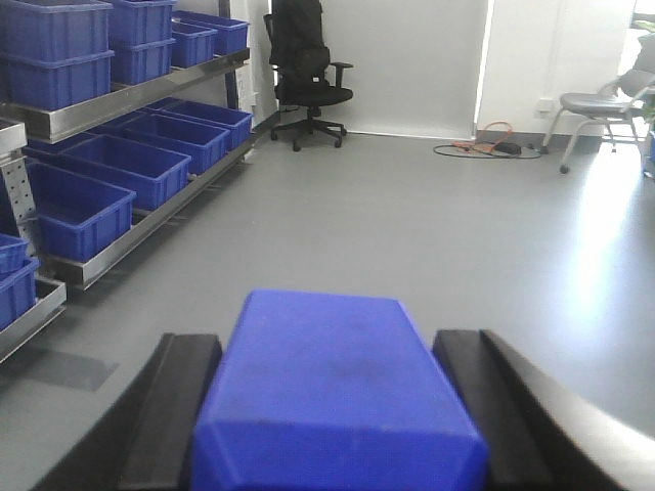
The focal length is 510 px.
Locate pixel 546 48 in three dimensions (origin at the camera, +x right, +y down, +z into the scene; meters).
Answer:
(1.549, -1.267, 3.585)

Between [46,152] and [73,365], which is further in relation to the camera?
[46,152]

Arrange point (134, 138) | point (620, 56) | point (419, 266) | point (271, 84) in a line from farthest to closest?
point (271, 84)
point (620, 56)
point (134, 138)
point (419, 266)

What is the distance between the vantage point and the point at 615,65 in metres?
3.526

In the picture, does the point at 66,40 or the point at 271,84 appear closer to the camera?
the point at 66,40

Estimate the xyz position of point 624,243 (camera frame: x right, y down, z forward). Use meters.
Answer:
(1.395, 0.072, 2.378)

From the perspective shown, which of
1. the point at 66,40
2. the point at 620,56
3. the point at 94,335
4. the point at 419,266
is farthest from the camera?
the point at 620,56

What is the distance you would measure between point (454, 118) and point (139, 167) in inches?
97.33

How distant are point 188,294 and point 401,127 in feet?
8.513

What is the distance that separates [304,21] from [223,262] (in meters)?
2.230

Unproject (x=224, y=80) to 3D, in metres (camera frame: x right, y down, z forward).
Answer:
(-0.660, -0.973, 3.332)

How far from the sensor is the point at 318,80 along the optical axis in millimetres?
3810

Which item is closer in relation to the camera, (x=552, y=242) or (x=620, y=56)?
(x=552, y=242)

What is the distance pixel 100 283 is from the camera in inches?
82.95

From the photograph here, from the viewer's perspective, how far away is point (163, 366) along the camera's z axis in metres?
0.097

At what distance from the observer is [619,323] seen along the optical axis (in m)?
1.807

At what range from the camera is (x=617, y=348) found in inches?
66.16

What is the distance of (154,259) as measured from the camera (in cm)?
229.3

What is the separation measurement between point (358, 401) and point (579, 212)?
2.958 m

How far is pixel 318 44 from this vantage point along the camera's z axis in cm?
380.8

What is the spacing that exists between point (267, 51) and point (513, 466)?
4098 millimetres

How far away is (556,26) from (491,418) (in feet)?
13.254

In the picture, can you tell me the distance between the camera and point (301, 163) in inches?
138.50
